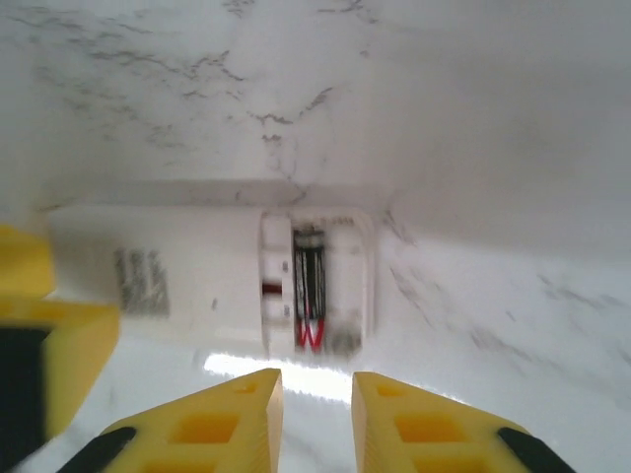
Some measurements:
Operator: Camera view: the remote control at (187, 281) left or right of the gripper?
Robot: left
Operator: how far do I still have to push forward to be even with the remote control at (187, 281)
(in millimeters) No need to be exact.
Robot: 48 mm
Operator: The battery at (309, 287): how do the jaws need to move on all three axes to get there? (in millimeters) No need to be exact.
Robot: left by 3 mm, up by 3 mm, forward by 42 mm
